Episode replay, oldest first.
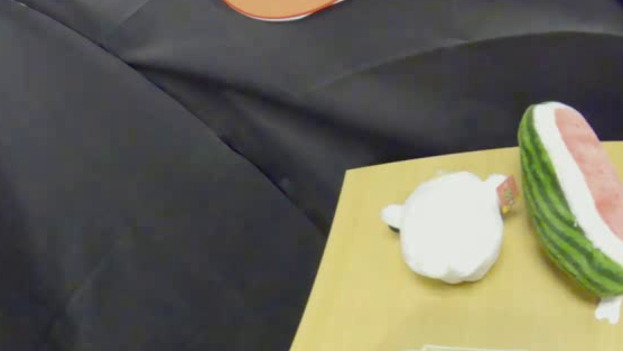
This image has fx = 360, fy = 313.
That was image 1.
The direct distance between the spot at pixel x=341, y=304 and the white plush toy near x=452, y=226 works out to 10 inches.
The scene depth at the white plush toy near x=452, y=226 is 17 inches.
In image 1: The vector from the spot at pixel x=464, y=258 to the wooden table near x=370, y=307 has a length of 8 inches.
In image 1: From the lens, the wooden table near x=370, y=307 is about 21 inches away.
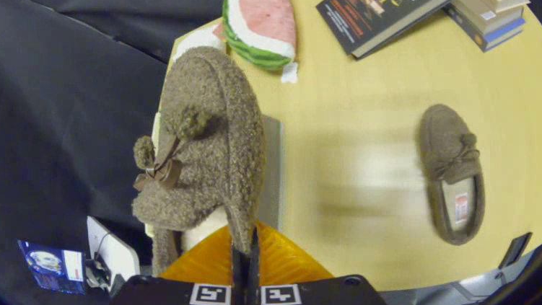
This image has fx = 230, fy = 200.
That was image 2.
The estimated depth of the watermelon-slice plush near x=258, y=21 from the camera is 15 inches.
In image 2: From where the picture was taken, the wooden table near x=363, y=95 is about 15 inches away.
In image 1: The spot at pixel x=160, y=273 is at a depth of 29 inches.
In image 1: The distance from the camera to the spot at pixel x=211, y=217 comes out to 33 inches.
